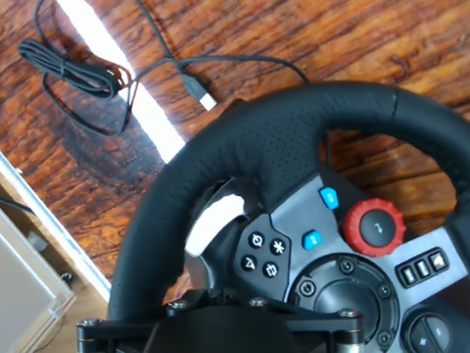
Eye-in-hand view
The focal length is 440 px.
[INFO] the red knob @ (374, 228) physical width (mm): 35
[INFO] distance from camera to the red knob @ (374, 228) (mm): 262
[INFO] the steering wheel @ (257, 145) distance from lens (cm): 25
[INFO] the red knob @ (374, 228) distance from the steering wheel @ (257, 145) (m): 0.09
